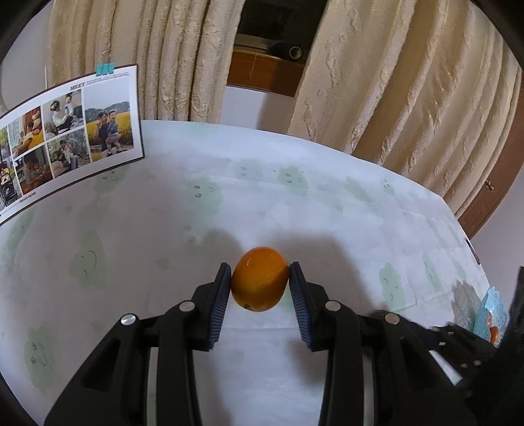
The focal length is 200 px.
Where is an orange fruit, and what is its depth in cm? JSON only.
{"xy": [261, 275], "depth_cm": 11.1}
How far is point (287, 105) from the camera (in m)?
0.558
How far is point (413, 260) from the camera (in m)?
0.241
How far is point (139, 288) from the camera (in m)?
0.139
